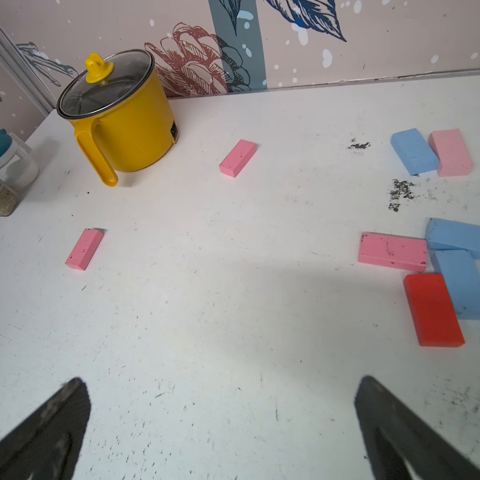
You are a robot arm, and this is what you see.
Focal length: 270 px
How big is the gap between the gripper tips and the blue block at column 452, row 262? 0.277 metres
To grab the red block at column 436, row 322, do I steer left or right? right
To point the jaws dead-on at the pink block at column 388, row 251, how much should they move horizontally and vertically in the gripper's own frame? right by 0.172 metres / down by 0.050 metres
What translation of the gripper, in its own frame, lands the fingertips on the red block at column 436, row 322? right by 0.189 metres / down by 0.082 metres / forward by 0.122 metres
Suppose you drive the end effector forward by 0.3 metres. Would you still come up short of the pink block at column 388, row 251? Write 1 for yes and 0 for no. 0
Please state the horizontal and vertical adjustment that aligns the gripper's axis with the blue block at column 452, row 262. right by 0.220 metres / down by 0.049 metres
